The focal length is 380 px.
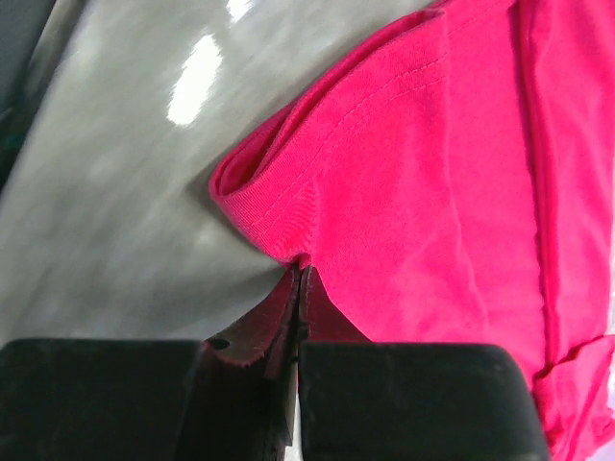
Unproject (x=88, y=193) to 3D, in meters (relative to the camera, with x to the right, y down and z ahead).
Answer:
(-0.063, -0.010, 0.104)

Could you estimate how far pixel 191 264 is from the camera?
4.99 inches

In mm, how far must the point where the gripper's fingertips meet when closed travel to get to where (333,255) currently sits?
17

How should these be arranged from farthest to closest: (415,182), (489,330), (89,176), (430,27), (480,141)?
(489,330), (480,141), (415,182), (430,27), (89,176)

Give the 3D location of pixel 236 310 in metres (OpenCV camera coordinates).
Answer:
(-0.029, 0.031, 0.143)

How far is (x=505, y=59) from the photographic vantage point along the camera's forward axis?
0.185 m

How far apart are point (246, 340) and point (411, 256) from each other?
0.119 meters

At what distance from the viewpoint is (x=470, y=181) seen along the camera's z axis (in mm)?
196

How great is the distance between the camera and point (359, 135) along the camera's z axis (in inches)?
5.86

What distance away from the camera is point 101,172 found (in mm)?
104

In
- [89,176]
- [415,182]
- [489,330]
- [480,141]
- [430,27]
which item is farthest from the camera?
[489,330]

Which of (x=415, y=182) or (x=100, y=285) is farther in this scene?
(x=415, y=182)

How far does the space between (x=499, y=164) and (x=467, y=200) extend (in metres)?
0.029

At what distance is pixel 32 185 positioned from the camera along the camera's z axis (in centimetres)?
9.7

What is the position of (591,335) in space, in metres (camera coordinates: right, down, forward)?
(0.263, 0.102, 0.355)

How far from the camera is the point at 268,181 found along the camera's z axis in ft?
0.418

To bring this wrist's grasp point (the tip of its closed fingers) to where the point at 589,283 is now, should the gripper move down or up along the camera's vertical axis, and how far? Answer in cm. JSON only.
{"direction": "down", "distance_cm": 2.7}

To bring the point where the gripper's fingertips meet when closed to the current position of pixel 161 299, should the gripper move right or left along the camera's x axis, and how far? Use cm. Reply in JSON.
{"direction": "left", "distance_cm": 4.6}

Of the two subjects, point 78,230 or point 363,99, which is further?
point 363,99

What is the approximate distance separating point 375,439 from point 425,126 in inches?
6.00

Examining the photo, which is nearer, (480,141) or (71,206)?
(71,206)

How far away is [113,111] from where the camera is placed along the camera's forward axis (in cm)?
10.1

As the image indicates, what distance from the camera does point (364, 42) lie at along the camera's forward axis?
0.133m

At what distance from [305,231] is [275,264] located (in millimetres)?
17

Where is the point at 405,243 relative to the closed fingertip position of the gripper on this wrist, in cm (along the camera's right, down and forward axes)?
(4.7, -1.2, 2.6)

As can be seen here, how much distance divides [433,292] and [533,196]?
9.6cm

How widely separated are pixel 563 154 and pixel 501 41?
0.090 m
